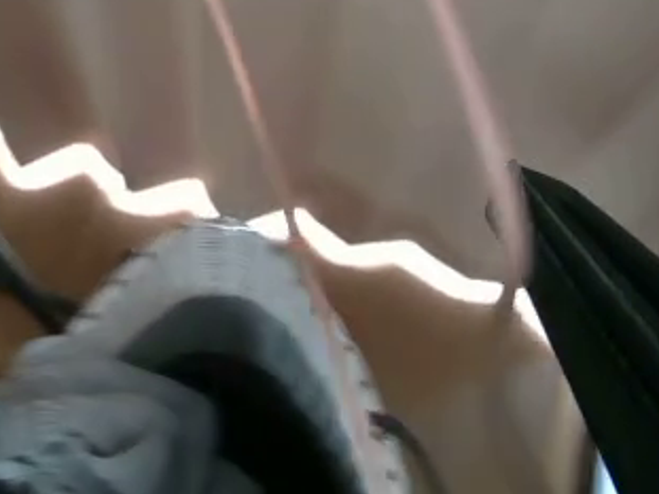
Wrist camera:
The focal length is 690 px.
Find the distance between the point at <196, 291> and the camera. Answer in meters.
0.690 meters.

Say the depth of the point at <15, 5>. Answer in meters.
0.711 meters.

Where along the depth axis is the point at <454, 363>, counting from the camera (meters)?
1.075 meters.

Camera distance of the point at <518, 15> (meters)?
0.690 meters.

